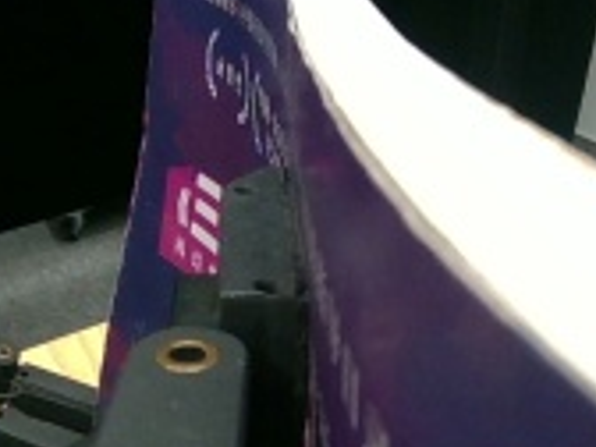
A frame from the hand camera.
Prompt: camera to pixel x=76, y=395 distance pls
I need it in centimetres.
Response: 23.2 cm

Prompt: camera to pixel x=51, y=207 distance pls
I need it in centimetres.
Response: 146.6 cm

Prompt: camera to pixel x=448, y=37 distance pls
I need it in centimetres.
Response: 165.2 cm

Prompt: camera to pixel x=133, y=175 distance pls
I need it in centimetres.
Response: 153.4 cm

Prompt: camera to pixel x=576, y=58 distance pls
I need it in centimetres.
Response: 150.5 cm

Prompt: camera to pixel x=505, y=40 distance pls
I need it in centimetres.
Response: 152.1 cm

